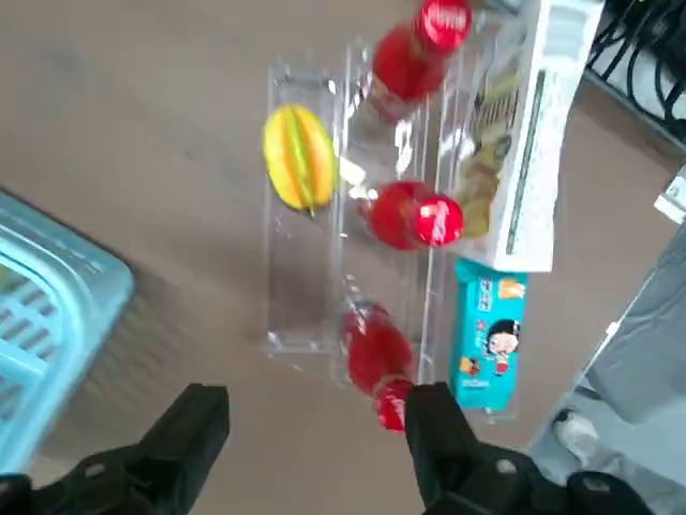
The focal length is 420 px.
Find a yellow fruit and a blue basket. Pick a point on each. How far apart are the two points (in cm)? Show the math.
Yellow fruit: at (296, 142), depth ≈ 39.7 cm
Blue basket: at (65, 290), depth ≈ 28.8 cm
Offset across the image ≈ 20.1 cm
Depth offset = 39.7 - 28.8 = 10.9 cm
Distance = √(offset across the image² + depth offset²) = √(20.1² + 10.9²) = 22.9 cm
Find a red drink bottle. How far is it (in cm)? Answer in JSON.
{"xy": [411, 56], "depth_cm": 24.0}
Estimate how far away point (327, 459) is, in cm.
52.0
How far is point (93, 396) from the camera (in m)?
0.48
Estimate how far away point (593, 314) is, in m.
0.52
